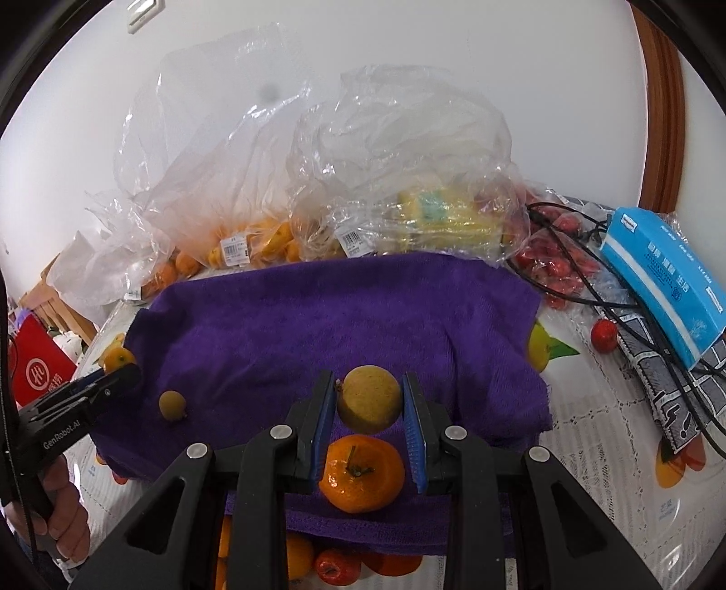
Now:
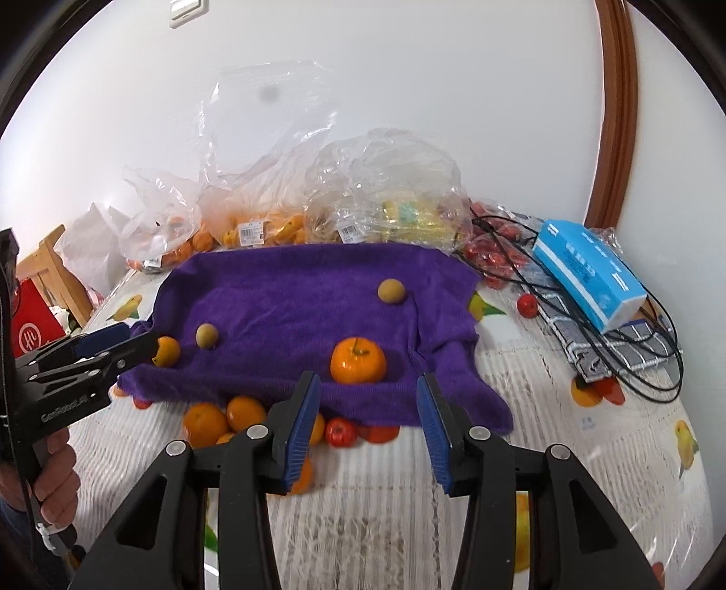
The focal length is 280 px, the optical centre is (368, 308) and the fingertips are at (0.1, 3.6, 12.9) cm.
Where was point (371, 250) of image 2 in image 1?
[384, 265]
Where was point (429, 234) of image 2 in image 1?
[468, 239]
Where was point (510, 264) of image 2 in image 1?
[578, 274]
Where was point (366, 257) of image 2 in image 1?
[377, 275]
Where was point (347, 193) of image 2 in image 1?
[343, 184]
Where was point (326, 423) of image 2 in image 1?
[315, 557]
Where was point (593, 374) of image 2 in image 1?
[683, 440]
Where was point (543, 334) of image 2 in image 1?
[624, 378]
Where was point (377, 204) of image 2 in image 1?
[388, 197]
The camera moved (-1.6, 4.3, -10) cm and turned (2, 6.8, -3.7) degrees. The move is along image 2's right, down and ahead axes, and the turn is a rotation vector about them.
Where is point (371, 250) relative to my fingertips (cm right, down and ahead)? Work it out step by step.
Match in image 1: (384, 265)
Lens distortion: small
Without the rotation = (384, 265) rotated by (-2, -6.8, 3.7) degrees = (353, 275)
Parallax in y = 275 - 250 = 25 px
Pixels from centre = 275 - 308 = -33 px
Depth = (focal length * move down - pixels from centre * move ahead) / parallax = (280 * 4.3 - (-33) * (-10)) / 25 = (1204 - 330) / 25 = 874 / 25 = 35.0 cm
Right of the camera = (x - centre x) * depth / focal length = (371 - 368) * 35.0 / 280 = 0.4 cm
Down from the camera = (y - centre y) * depth / focal length = (250 - 308) * 35.0 / 280 = -7.2 cm
Offset = (right, down, depth) - fingertips = (0.4, -7.2, 35.0) - (0.1, 3.6, 12.9) = (0.3, -10.8, 22.1) cm
Between the fingers? no
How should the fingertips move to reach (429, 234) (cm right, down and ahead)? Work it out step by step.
Match in image 1: (468, 239)
Lens distortion: small
Without the rotation = (468, 239) rotated by (-2, -6.8, 3.7) degrees = (435, 257)
Parallax in y = 257 - 234 = 23 px
Pixels from centre = 257 - 308 = -51 px
Depth = (focal length * move down - pixels from centre * move ahead) / parallax = (280 * 4.3 - (-51) * (-10)) / 23 = (1204 - 510) / 23 = 694 / 23 = 30.2 cm
Right of the camera: about 6.8 cm
Down from the camera: about -8.4 cm
Offset = (right, down, depth) - fingertips = (6.8, -8.4, 30.2) - (0.1, 3.6, 12.9) = (6.7, -12.0, 17.3) cm
Between the fingers? no
